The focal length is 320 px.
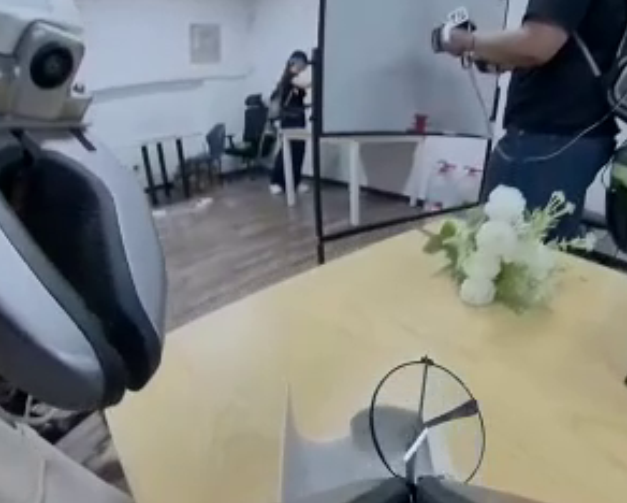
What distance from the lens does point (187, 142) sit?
4639 millimetres

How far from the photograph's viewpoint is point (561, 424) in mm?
181

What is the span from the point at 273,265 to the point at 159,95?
12.380 feet

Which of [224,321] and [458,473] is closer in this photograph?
[458,473]

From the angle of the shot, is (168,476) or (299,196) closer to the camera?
(168,476)

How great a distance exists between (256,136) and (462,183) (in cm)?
310.7

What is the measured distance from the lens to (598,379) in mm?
210

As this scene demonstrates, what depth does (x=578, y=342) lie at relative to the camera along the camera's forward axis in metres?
0.259

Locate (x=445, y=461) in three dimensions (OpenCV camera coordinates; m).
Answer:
(0.084, 0.142, 0.178)

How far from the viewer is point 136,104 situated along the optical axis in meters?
4.447

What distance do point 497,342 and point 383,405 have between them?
152mm

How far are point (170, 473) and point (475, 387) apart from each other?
0.844ft

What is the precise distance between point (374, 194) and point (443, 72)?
91.16 inches

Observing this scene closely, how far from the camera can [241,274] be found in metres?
2.237

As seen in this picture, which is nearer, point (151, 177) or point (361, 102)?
point (361, 102)

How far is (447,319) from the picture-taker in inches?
13.15

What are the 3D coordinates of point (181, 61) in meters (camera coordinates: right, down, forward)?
(-1.996, -2.753, 4.667)

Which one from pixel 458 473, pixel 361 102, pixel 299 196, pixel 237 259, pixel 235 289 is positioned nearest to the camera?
pixel 458 473

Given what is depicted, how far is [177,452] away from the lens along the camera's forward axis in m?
0.229

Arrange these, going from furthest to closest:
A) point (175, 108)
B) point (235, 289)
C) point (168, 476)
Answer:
point (175, 108)
point (235, 289)
point (168, 476)

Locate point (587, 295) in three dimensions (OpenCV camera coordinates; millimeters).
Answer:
(366, 46, 336)

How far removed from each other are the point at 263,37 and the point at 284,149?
2518 mm

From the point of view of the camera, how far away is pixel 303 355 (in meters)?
0.316
